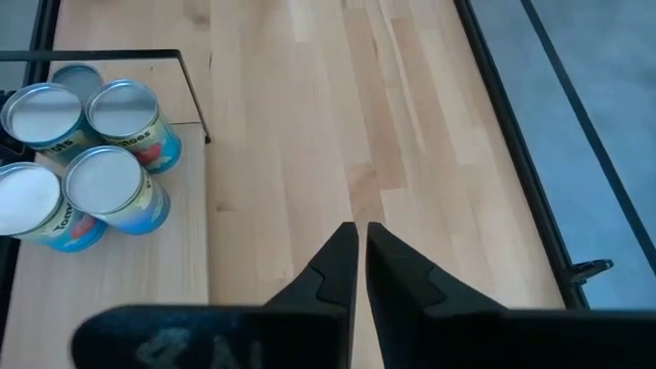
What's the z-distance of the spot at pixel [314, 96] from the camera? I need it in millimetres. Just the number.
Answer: 544
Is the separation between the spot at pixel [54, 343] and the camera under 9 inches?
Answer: no
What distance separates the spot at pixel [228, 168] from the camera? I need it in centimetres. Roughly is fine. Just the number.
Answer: 48
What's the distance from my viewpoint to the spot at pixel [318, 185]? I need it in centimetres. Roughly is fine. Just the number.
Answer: 49
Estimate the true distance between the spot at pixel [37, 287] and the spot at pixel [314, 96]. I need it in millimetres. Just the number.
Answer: 429
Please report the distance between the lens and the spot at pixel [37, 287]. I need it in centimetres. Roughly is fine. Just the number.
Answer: 35
